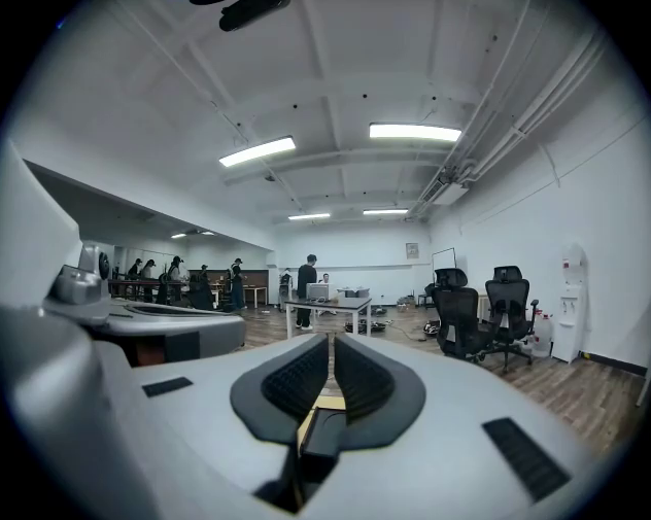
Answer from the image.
Query: Pixel (306, 122) and pixel (463, 325): which one is nearer to the camera?
Result: pixel (463, 325)
Query: Pixel (243, 136) is how far from the camera in m?
Result: approximately 1.74m
Query: Depth estimate for pixel (323, 129), please. Report lengths in m.
Result: approximately 2.31m
Query: Find the distance between pixel (269, 136) and the camera. Report lengths in m.
Result: approximately 2.40m
Query: please estimate depth for pixel (195, 258)
Report lengths in m.
Result: approximately 5.60m
Query: At what distance from the camera does pixel (413, 213) appear in m?
Result: approximately 4.64m
Query: Compute the norm of the vector from pixel (323, 129) to pixel (243, 136). Report lengths in m.
Result: approximately 1.40m
